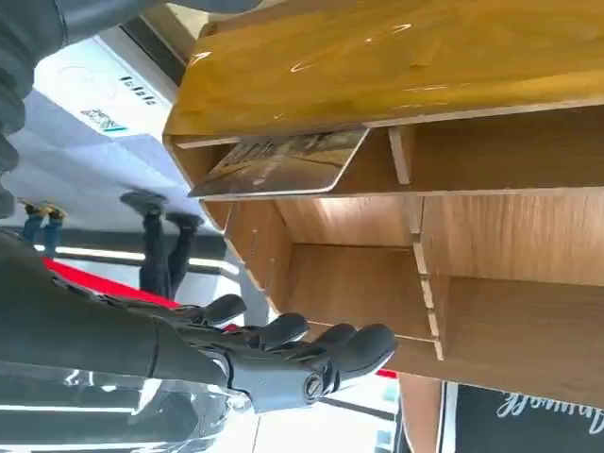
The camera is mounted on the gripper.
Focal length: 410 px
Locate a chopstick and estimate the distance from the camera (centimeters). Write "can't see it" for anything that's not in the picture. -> can't see it
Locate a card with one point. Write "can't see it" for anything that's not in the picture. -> (285,160)
